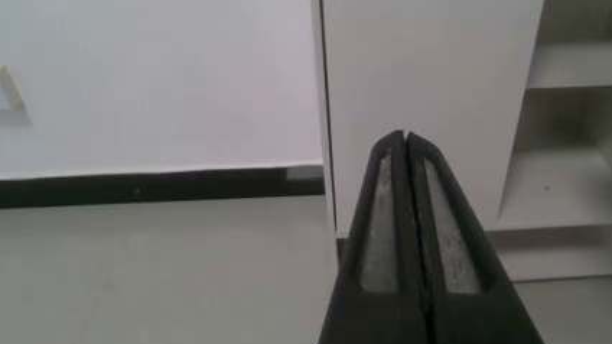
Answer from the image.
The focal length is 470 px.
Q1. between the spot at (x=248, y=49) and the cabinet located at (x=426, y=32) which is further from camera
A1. The farther one is the spot at (x=248, y=49).

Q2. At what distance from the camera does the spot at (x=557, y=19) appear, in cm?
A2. 65.5 centimetres from the camera.

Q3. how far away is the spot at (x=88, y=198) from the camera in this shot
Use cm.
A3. Depth: 86.0 centimetres.

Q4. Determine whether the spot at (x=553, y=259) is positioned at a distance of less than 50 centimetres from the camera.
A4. no

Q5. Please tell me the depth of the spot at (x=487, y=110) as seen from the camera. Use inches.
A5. About 19.6 inches.

